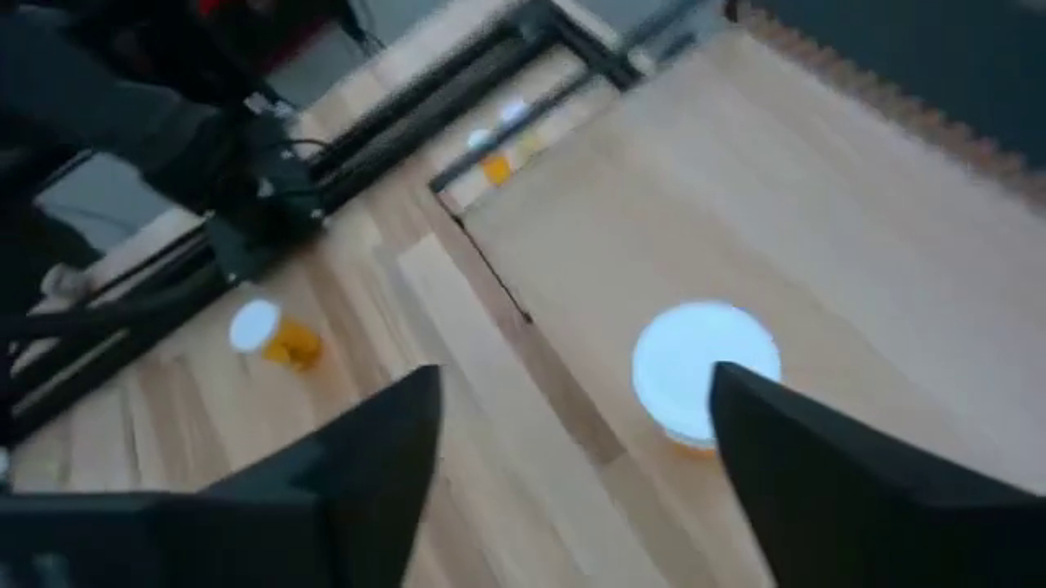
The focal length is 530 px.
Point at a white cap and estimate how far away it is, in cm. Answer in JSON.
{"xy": [255, 320], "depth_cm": 44.3}
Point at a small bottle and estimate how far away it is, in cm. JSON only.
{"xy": [492, 164], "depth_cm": 51.1}
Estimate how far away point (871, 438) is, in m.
0.07
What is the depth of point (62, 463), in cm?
53.1
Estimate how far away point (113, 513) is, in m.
0.04
